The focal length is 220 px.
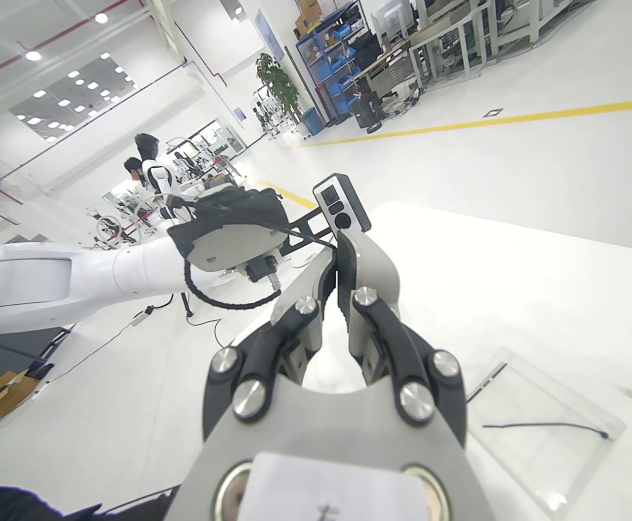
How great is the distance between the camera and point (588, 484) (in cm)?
18.5

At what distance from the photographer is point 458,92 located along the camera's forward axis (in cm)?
277.3

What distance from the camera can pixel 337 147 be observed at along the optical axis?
379.3 centimetres

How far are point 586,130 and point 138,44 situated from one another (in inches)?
290.33

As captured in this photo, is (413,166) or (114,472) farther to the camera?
(413,166)

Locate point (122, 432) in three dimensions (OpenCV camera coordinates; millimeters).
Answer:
(-1467, 1308, 1513)

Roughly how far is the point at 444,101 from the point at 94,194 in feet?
22.78

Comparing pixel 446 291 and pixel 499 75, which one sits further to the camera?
pixel 499 75

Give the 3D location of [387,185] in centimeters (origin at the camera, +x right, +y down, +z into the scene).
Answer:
(50.2, -55.6, 211.1)

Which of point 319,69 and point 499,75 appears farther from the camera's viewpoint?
point 319,69

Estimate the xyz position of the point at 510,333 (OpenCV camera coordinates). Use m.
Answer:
(0.231, 0.118, 0.290)

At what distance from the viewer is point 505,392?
0.831 feet

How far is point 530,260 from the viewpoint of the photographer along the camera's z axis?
34.4cm

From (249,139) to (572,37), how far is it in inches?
234.35

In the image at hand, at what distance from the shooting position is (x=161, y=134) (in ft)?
16.65

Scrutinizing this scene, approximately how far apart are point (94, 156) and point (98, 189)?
69.3cm

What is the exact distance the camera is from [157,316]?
2.60 m

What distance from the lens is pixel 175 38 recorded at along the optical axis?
15.290ft

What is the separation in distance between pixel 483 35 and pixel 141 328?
5.44m

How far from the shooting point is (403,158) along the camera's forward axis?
7.680ft

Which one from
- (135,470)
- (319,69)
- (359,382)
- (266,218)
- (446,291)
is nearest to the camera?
(266,218)

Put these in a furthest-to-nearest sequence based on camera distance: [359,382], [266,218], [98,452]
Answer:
[98,452] → [359,382] → [266,218]

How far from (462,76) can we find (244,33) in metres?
4.97
